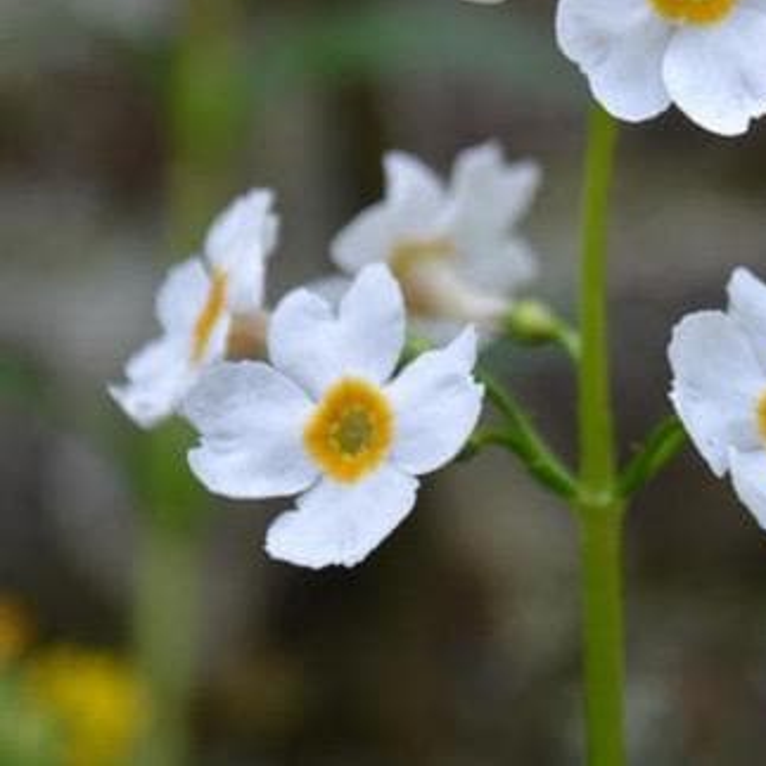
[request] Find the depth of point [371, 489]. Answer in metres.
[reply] 0.242 metres
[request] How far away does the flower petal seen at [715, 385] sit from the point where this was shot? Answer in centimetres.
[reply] 24.2 centimetres
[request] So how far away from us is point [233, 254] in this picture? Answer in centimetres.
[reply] 26.6 centimetres
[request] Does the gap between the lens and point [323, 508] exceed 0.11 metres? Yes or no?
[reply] yes
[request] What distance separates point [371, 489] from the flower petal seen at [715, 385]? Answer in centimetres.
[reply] 2.3 centimetres
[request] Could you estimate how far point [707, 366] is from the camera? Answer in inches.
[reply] 9.5 inches
